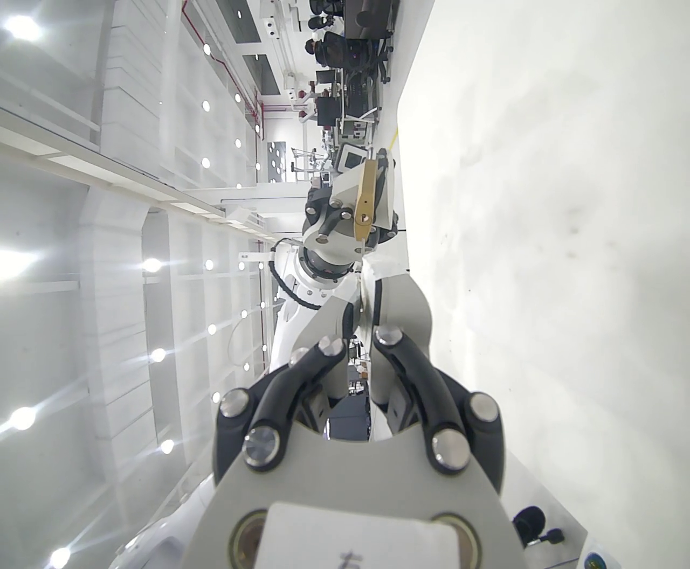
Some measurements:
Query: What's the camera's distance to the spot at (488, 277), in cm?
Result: 27.8
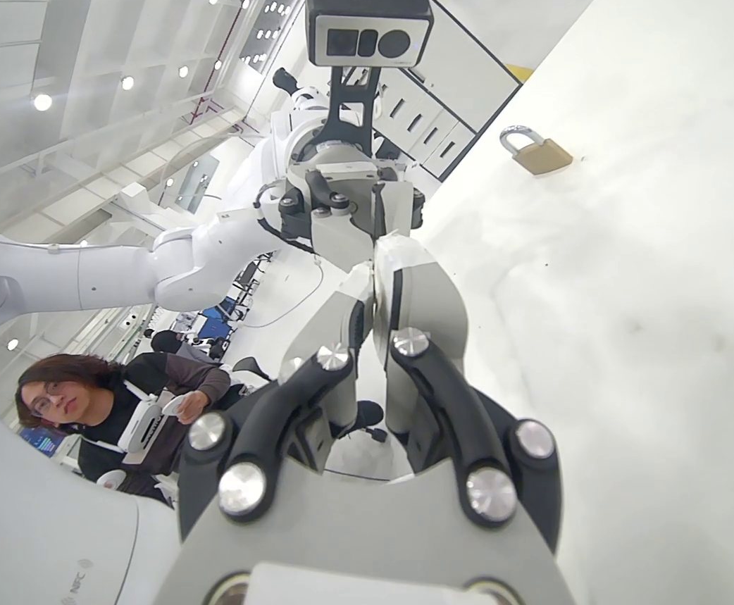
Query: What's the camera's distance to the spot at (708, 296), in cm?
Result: 16.6
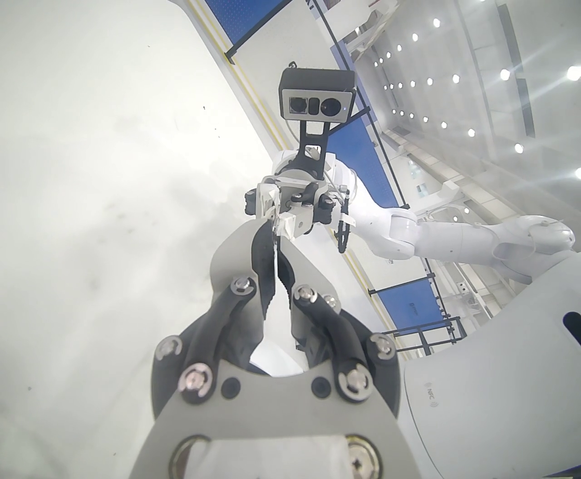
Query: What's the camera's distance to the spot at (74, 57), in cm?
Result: 22.6
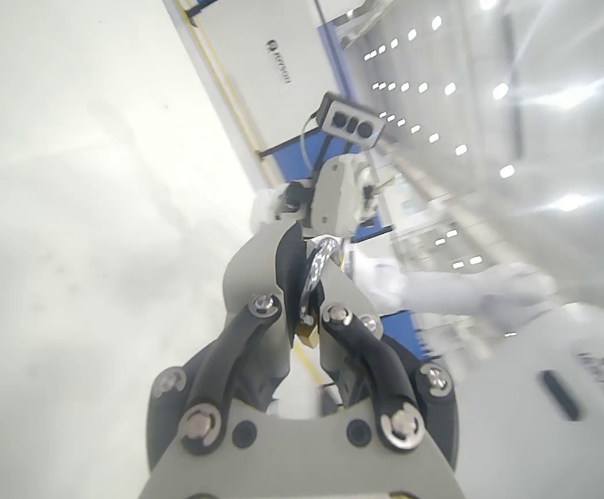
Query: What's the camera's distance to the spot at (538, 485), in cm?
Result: 30.6
